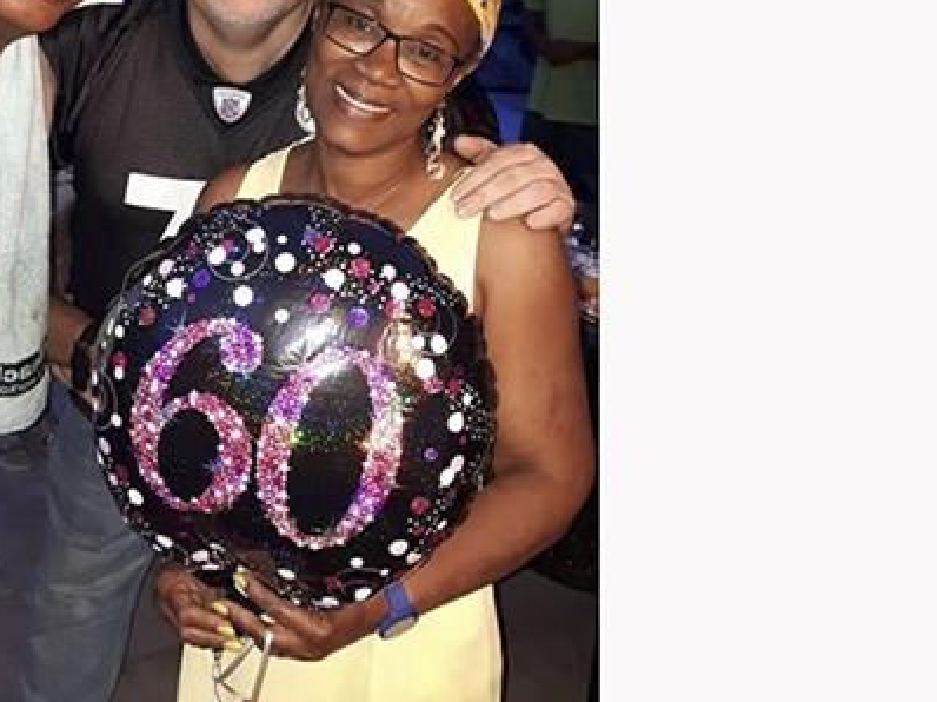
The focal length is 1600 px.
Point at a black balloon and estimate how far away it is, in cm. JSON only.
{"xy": [293, 401], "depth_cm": 163.3}
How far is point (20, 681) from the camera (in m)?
2.08
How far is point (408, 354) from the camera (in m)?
1.64
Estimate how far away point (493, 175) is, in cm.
170.8
